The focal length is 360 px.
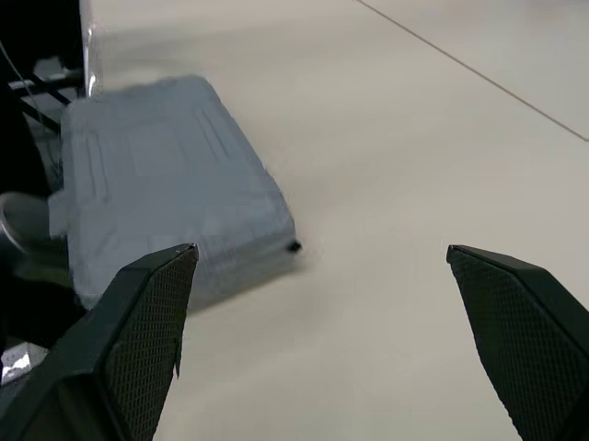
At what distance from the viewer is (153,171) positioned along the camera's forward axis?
231 mm

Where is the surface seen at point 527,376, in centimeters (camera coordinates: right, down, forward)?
(4.5, 3.0, 6.9)

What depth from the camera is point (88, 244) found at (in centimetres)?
19.2

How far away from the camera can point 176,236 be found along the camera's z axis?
0.195 meters

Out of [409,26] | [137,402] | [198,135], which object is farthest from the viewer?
[409,26]

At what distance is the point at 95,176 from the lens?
0.748ft

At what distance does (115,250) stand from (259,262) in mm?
77

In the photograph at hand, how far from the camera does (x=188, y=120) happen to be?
10.50 inches

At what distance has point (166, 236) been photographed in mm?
196

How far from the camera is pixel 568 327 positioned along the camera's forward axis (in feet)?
0.200

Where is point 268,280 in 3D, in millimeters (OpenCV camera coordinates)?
(-17, 35, 215)

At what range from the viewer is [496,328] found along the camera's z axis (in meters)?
0.080

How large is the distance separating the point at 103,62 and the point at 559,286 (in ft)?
1.650

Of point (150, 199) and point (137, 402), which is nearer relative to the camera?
point (137, 402)

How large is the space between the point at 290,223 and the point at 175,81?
186mm

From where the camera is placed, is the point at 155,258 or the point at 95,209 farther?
the point at 95,209

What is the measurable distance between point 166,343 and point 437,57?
1.376ft

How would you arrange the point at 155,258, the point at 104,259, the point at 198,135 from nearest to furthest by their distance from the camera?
the point at 155,258 → the point at 104,259 → the point at 198,135

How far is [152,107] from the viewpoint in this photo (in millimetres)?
279

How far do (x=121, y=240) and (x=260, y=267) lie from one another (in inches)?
3.07

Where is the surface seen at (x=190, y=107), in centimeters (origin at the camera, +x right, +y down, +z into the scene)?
(-8.3, -8.9, 27.8)

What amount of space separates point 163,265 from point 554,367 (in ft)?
0.257
